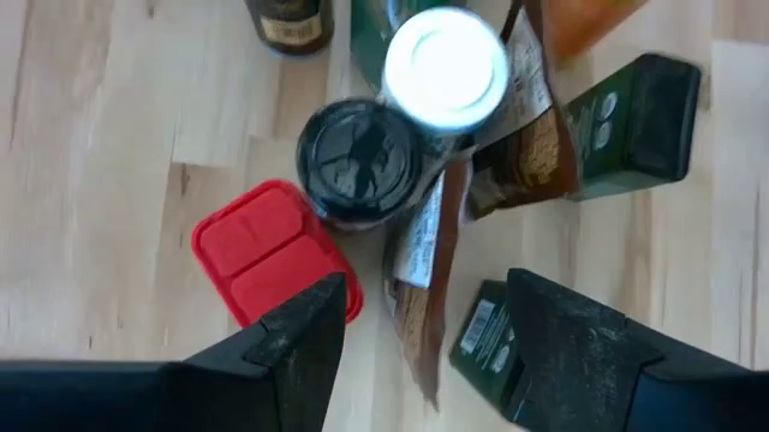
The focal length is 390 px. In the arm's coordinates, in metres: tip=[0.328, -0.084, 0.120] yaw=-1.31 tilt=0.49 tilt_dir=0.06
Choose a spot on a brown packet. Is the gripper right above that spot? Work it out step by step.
Brown packet: pixel (429, 259)
Spot straight below the gripper: (397, 282)
Gap right in the picture ≈ 0.008 m
Gap up in the picture ≈ 0.009 m
Picture right, in the arm's axes = (cos(yaw), sin(yaw)) = (cos(-1.31), sin(-1.31)) = (0.258, -0.966)
Picture up, in the arm's axes = (-sin(yaw), cos(yaw)) = (0.966, 0.258)
Move = gap right * picture right + gap up * picture up = 0.008 * (0.258, -0.966) + 0.009 * (0.966, 0.258) = (0.011, -0.005) m
Target = tip + move = (0.328, -0.084) + (0.011, -0.005) = (0.339, -0.089) m
Distance to move = sqrt(0.011^2 + (-0.005)^2) = 0.012 m
Lined up (within 0.02 m)? 0.012 < 0.02, so yes
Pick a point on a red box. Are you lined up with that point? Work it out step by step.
Red box: pixel (267, 250)
Spot straight below the gripper: (397, 282)
Gap right in the picture ≈ -0.052 m
Gap up in the picture ≈ 0.013 m
Picture right, in the arm's axes = (cos(yaw), sin(yaw)) = (cos(-1.31), sin(-1.31)) = (0.258, -0.966)
Picture up, in the arm's axes = (-sin(yaw), cos(yaw)) = (0.966, 0.258)
Move = gap right * picture right + gap up * picture up = -0.052 * (0.258, -0.966) + 0.013 * (0.966, 0.258) = (-0.001, 0.054) m
Target = tip + move = (0.328, -0.084) + (-0.001, 0.054) = (0.327, -0.030) m
Distance to move = sqrt((-0.001)^2 + 0.054^2) = 0.054 m
Lined up (within 0.02 m)? 0.054 >= 0.02, so no
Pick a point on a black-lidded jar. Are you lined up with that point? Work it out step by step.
Black-lidded jar: pixel (358, 162)
Spot straight below the gripper: (397, 282)
Gap right in the picture ≈ -0.018 m
Gap up in the picture ≈ 0.044 m
Picture right, in the arm's axes = (cos(yaw), sin(yaw)) = (cos(-1.31), sin(-1.31)) = (0.258, -0.966)
Picture up, in the arm's axes = (-sin(yaw), cos(yaw)) = (0.966, 0.258)
Move = gap right * picture right + gap up * picture up = -0.018 * (0.258, -0.966) + 0.044 * (0.966, 0.258) = (0.038, 0.029) m
Target = tip + move = (0.328, -0.084) + (0.038, 0.029) = (0.366, -0.055) m
Distance to move = sqrt(0.038^2 + 0.029^2) = 0.048 m
Lined up (within 0.02 m)? 0.048 >= 0.02, so no
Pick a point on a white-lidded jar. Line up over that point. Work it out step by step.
White-lidded jar: pixel (445, 66)
Spot straight below the gripper: (397, 282)
Gap right in the picture ≈ 0.012 m
Gap up in the picture ≈ 0.077 m
Picture right, in the arm's axes = (cos(yaw), sin(yaw)) = (cos(-1.31), sin(-1.31)) = (0.258, -0.966)
Picture up, in the arm's axes = (-sin(yaw), cos(yaw)) = (0.966, 0.258)
Move = gap right * picture right + gap up * picture up = 0.012 * (0.258, -0.966) + 0.077 * (0.966, 0.258) = (0.077, 0.008) m
Target = tip + move = (0.328, -0.084) + (0.077, 0.008) = (0.405, -0.076) m
Distance to move = sqrt(0.077^2 + 0.008^2) = 0.077 m
Lined up already (within 0.02 m)? 0.077 >= 0.02, so no
